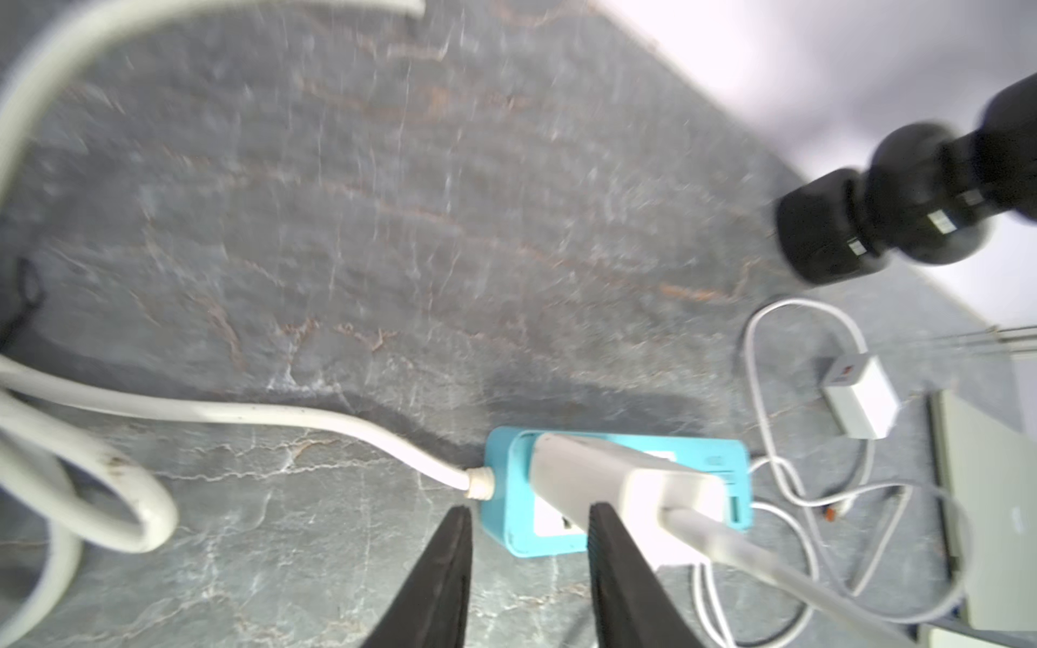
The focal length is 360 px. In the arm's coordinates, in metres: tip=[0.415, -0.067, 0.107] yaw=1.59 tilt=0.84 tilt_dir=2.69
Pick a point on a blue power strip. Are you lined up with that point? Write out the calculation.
Blue power strip: pixel (509, 514)
Where the gripper would land if lowered straight down: (522, 525)
Error right in the picture ≈ 0.025 m, after correcting for the viewing angle (in raw pixels, the point is left of the landing spot)
Error up in the picture ≈ -0.011 m, after correcting for the viewing angle (in raw pixels, the point is above the landing spot)
Picture right, in the arm's axes = (cos(yaw), sin(yaw)) = (cos(1.59), sin(1.59)) = (-0.019, 1.000)
Picture up, in the arm's axes = (-sin(yaw), cos(yaw)) = (-1.000, -0.019)
Move = error right × picture right + error up × picture up = 0.025 × (-0.019, 1.000) + (-0.011) × (-1.000, -0.019) = (0.011, 0.025) m
New position = tip + move = (0.415, -0.067) + (0.011, 0.025) = (0.426, -0.042) m
Length of the move = √(0.011² + 0.025²) = 0.027 m
Lined up (within 0.02 m)? 0.027 ≥ 0.02, so no
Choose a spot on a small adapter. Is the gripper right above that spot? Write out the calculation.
Small adapter: pixel (855, 385)
Where the gripper would land if lowered straight down: (522, 525)
Error right in the picture ≈ 0.335 m
Error up in the picture ≈ 0.050 m
Picture right, in the arm's axes = (cos(yaw), sin(yaw)) = (cos(1.59), sin(1.59)) = (-0.019, 1.000)
Picture up, in the arm's axes = (-sin(yaw), cos(yaw)) = (-1.000, -0.019)
Move = error right × picture right + error up × picture up = 0.335 × (-0.019, 1.000) + 0.050 × (-1.000, -0.019) = (-0.056, 0.334) m
New position = tip + move = (0.415, -0.067) + (-0.056, 0.334) = (0.359, 0.267) m
Length of the move = √((-0.056)² + 0.334²) = 0.339 m
Lined up (within 0.02 m)? 0.339 ≥ 0.02, so no
